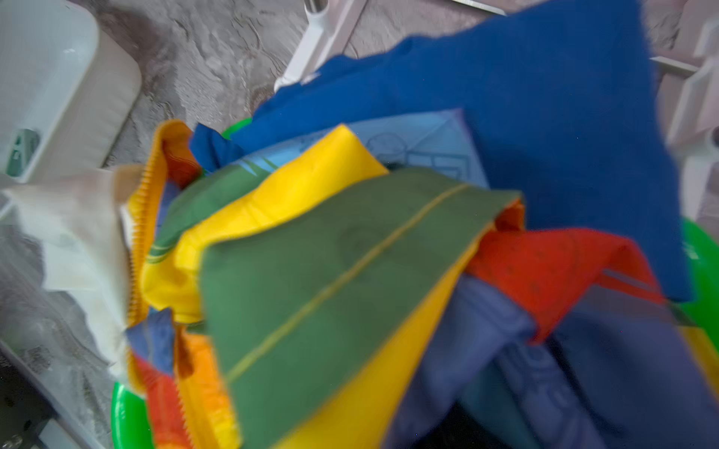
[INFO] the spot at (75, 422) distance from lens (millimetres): 276
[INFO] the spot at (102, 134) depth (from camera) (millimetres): 303
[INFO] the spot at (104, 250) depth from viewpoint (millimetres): 137
